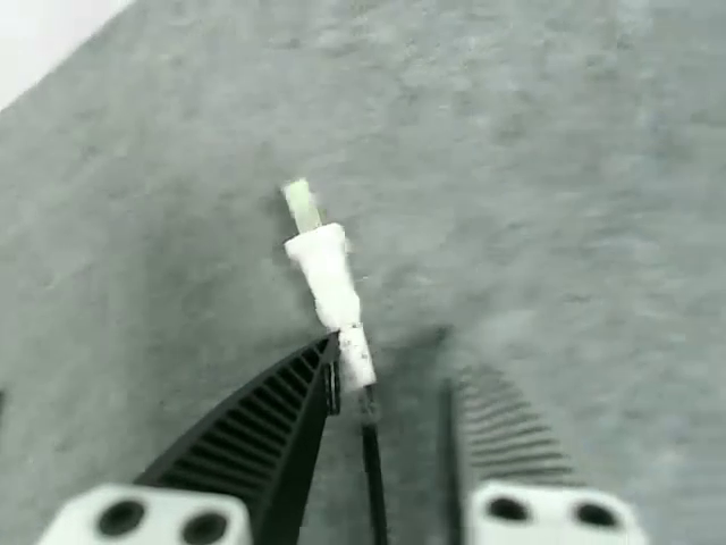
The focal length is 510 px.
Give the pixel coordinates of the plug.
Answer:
(323, 267)

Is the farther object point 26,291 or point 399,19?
point 26,291

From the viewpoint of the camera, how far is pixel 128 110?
13.0 cm

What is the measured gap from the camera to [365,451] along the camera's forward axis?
9.9 cm

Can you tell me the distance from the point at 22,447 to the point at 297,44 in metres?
0.121

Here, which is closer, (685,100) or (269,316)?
(685,100)

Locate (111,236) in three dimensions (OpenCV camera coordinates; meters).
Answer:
(-0.062, -0.009, 0.127)

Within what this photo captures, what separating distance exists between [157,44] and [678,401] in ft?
0.449

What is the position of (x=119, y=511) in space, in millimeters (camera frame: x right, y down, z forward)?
(-35, 34, 73)

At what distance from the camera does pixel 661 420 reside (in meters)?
0.082

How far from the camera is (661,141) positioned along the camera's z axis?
87mm

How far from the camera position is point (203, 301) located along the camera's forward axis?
4.55 inches

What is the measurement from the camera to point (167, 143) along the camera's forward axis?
125mm

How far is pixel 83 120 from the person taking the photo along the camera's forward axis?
0.135 metres

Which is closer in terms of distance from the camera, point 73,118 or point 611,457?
point 611,457

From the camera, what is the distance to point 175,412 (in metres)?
0.115

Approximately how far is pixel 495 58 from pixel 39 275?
0.123 metres
